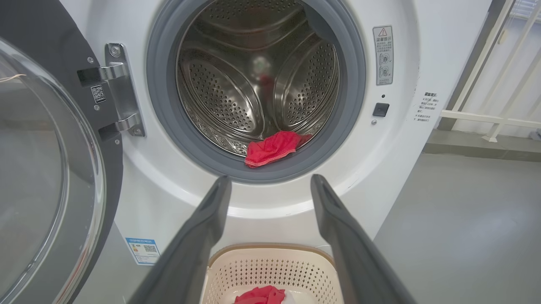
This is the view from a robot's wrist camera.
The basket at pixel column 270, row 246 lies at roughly 453 mm from the camera.
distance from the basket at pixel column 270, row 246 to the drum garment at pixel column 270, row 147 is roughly 221 mm
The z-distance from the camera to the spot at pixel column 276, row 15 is 534 mm.
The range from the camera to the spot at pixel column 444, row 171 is 1026 mm.
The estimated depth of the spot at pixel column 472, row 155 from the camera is 1203 mm.
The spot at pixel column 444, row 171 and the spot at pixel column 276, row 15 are 1109 mm apart.
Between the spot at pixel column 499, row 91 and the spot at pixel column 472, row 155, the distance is 426 mm.
